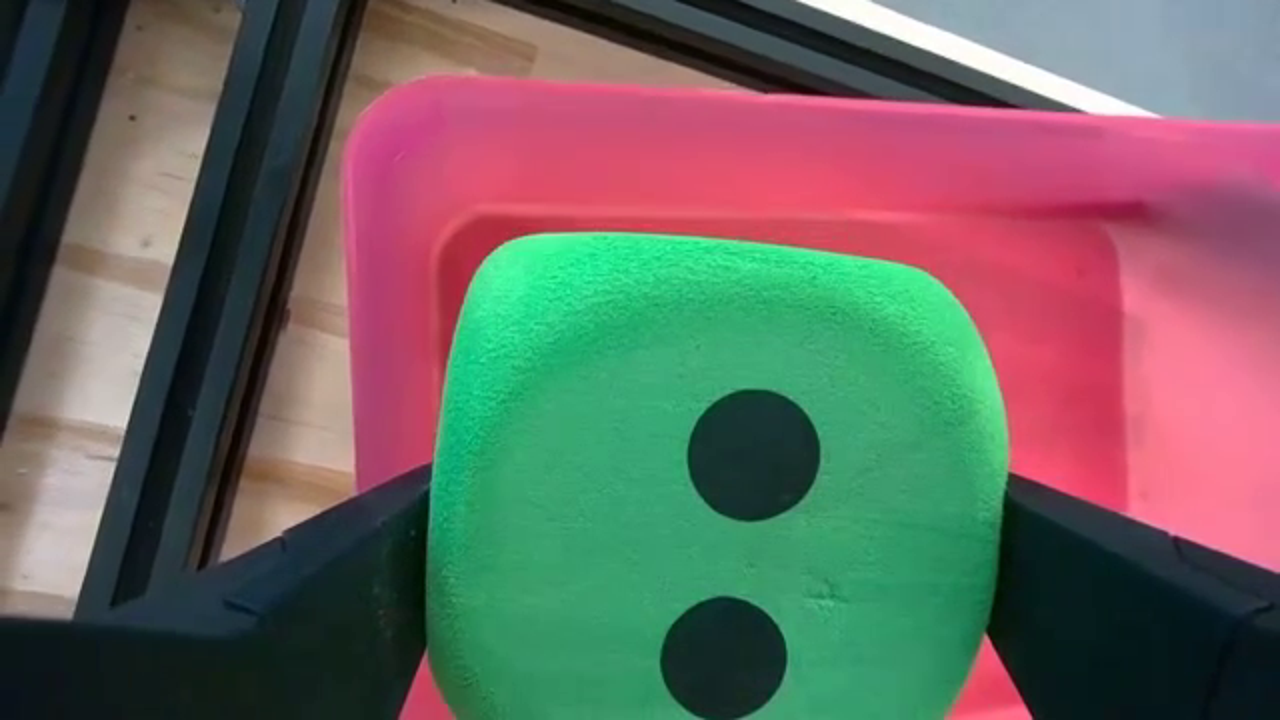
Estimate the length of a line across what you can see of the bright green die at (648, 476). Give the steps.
True size ~ 7.3 cm
Endpoints: (435, 476), (1003, 476)
Size in the image = 1003 - 435 = 568 px
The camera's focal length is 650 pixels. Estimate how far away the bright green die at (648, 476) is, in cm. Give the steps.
Depth = focal length * true size / size in the image = 650 * 7.3 / 568 = 8.4 cm
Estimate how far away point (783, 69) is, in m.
0.19
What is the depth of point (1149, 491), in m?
0.23
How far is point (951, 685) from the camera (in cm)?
8.6
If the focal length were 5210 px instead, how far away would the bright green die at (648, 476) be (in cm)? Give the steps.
Depth = focal length * true size / size in the image = 5210 * 7.3 / 568 = 67.0 cm
